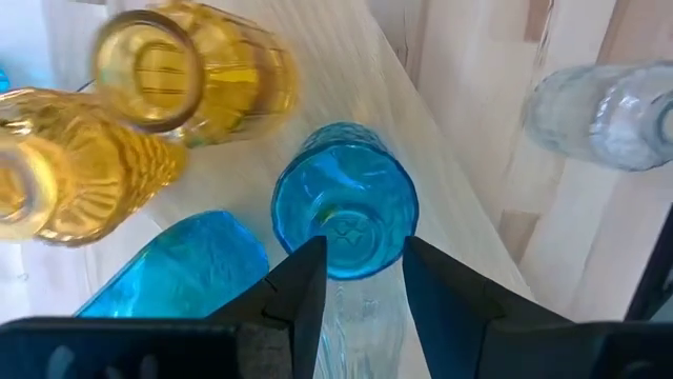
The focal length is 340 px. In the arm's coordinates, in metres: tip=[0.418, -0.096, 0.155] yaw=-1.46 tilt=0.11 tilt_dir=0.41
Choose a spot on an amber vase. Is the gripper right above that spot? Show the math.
Amber vase: pixel (85, 168)
Where the gripper would land: (368, 235)
Gap right in the picture ≈ -0.115 m
Gap up in the picture ≈ 0.022 m
Picture right, in the arm's axes = (cos(yaw), sin(yaw)) = (cos(-1.46), sin(-1.46)) = (0.111, -0.994)
Picture up, in the arm's axes = (-sin(yaw), cos(yaw)) = (0.994, 0.111)
Move = gap right × picture right + gap up × picture up = -0.115 × (0.111, -0.994) + 0.022 × (0.994, 0.111) = (0.009, 0.117) m
Target = tip + move = (0.418, -0.096) + (0.009, 0.117) = (0.427, 0.021) m
Length of the move = √(0.009² + 0.117²) = 0.117 m
Lined up (within 0.02 m)? 0.117 ≥ 0.02, so no
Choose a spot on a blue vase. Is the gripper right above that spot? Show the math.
Blue vase: pixel (202, 262)
Where the gripper would land: (368, 235)
Gap right in the picture ≈ -0.076 m
Gap up in the picture ≈ -0.024 m
Picture right, in the arm's axes = (cos(yaw), sin(yaw)) = (cos(-1.46), sin(-1.46)) = (0.111, -0.994)
Picture up, in the arm's axes = (-sin(yaw), cos(yaw)) = (0.994, 0.111)
Move = gap right × picture right + gap up × picture up = -0.076 × (0.111, -0.994) + (-0.024) × (0.994, 0.111) = (-0.032, 0.073) m
Target = tip + move = (0.418, -0.096) + (-0.032, 0.073) = (0.386, -0.023) m
Length of the move = √((-0.032)² + 0.073²) = 0.080 m
Lined up (within 0.02 m)? 0.080 ≥ 0.02, so no
